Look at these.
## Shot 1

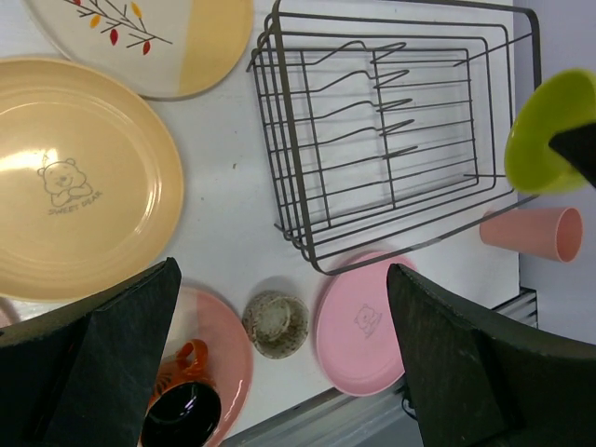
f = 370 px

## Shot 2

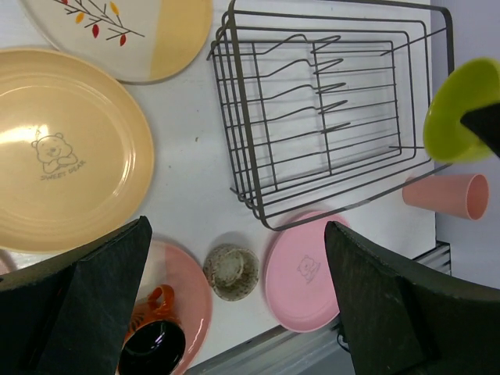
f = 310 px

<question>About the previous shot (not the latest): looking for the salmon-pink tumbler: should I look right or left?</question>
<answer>right</answer>
